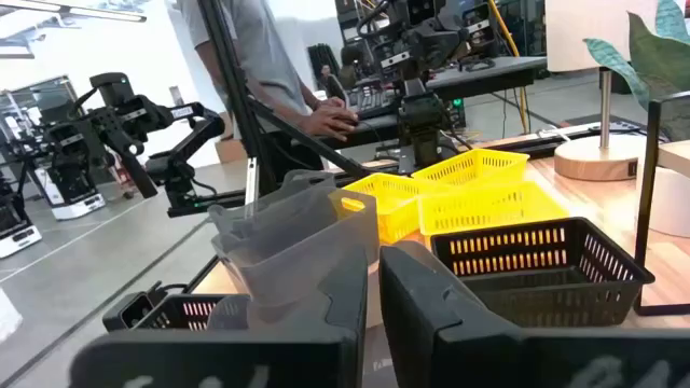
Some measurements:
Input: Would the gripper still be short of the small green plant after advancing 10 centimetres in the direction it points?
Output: Yep
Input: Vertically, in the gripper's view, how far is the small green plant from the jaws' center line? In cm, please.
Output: Up: 4.9 centimetres
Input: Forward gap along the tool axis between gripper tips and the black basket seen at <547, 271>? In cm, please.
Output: 21.6 centimetres
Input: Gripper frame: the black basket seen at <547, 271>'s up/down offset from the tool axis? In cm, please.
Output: Down: 14.3 centimetres
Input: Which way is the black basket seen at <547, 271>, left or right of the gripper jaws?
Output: Right
